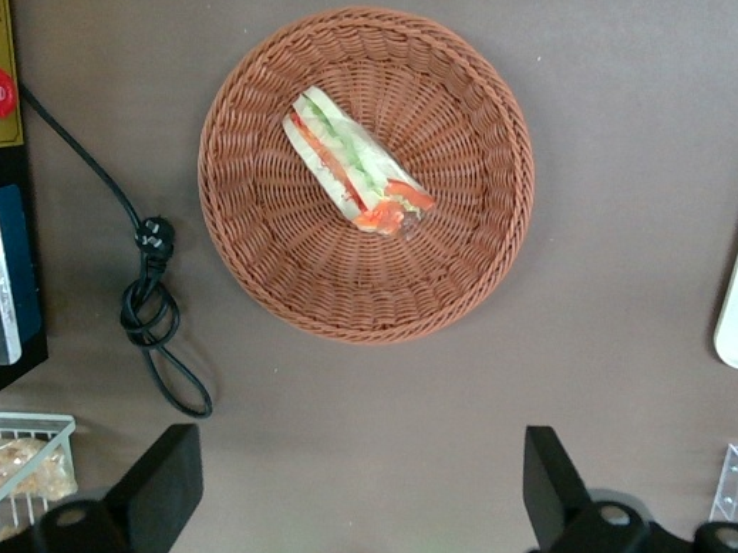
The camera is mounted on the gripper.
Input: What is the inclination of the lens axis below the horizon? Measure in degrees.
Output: Approx. 70 degrees
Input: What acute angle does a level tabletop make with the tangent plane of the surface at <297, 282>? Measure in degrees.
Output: Approx. 56 degrees
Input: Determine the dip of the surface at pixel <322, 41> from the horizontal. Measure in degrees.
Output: Approx. 60 degrees
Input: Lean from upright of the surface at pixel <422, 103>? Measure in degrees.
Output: Approx. 83 degrees
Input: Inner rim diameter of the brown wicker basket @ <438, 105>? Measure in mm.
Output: Approx. 272 mm
